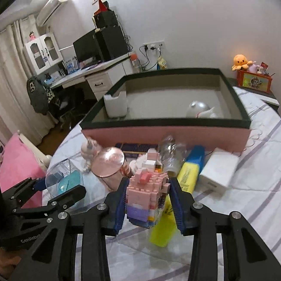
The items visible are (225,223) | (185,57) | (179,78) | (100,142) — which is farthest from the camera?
(185,57)

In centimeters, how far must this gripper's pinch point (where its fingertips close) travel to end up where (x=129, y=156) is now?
9.4

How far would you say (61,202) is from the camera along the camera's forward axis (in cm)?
12.0

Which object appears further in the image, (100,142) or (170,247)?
(100,142)

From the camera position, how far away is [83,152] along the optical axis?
21.8 centimetres

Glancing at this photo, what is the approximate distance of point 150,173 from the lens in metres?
0.098

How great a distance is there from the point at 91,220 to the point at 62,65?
2.744 m

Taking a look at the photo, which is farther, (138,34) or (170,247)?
(138,34)

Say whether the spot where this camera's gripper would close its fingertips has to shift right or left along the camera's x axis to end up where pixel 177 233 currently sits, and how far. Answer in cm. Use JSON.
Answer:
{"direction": "right", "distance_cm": 3.1}

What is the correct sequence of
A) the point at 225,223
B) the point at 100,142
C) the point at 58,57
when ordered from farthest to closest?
the point at 58,57 > the point at 100,142 > the point at 225,223

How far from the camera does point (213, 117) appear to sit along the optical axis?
5.79 inches

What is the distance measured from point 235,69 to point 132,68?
105.1 centimetres

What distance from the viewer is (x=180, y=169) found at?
14.9cm

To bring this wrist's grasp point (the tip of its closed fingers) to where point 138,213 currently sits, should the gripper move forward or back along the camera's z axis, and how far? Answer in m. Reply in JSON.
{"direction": "back", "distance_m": 0.042}

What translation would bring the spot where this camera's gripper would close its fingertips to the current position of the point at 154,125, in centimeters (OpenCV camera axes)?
(1.0, -6.4, 5.6)

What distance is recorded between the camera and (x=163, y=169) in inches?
6.10

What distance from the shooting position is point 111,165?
14.9 centimetres

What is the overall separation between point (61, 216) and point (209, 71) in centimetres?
39.7

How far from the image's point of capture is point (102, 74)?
108.4cm

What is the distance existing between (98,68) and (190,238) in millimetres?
1288

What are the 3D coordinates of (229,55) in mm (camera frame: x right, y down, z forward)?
(822, -823, 855)

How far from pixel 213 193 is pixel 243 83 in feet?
3.901

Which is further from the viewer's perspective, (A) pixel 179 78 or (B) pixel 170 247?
(A) pixel 179 78

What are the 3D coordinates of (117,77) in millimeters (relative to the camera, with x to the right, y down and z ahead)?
(-226, -615, 1190)

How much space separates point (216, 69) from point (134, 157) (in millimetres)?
307

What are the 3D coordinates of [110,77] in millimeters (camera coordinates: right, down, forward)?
(-284, -584, 1109)

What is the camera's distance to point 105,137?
9.08 inches
